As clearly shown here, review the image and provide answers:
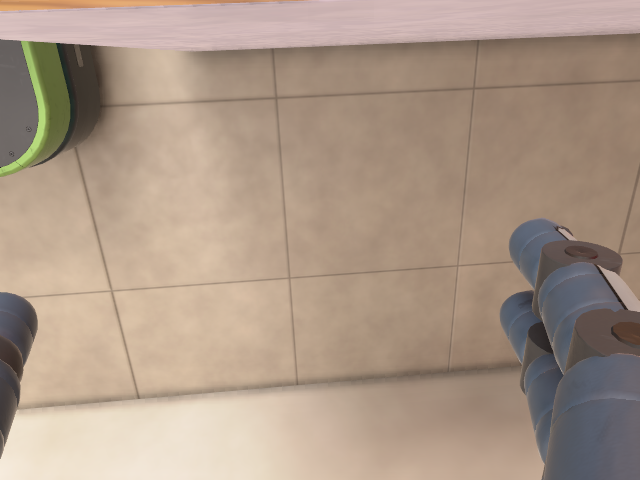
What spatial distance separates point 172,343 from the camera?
1.194 meters

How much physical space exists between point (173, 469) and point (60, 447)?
0.317m

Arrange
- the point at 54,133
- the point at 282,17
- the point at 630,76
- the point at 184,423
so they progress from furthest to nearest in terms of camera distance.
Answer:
the point at 184,423, the point at 630,76, the point at 54,133, the point at 282,17

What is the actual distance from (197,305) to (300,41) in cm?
77.7

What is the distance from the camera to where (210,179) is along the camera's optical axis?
1031 mm

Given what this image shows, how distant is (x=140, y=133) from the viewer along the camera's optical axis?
97.9 cm

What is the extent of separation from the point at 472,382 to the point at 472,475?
0.315 metres

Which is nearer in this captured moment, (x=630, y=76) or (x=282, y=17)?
(x=282, y=17)

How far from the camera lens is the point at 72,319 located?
3.746ft

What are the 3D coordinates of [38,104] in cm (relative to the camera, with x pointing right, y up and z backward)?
(-45.1, 21.7, -70.6)

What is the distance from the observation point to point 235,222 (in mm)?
1077

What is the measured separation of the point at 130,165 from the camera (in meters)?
1.004

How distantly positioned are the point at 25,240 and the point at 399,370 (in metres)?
1.040

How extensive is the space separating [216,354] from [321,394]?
1.034 ft

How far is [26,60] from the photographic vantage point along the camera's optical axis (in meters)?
0.681

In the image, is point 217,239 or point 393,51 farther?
point 217,239

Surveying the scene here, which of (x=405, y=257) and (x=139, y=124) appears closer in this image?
(x=139, y=124)

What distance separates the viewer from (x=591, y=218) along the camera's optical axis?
45.39 inches

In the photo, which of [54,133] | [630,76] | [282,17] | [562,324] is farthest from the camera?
[630,76]

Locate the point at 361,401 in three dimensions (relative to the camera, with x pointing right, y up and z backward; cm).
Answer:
(11.4, -44.4, -121.1)

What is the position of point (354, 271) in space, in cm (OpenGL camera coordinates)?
(9.1, -8.3, -115.5)

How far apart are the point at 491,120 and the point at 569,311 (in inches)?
41.57

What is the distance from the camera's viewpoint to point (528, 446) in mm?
1053
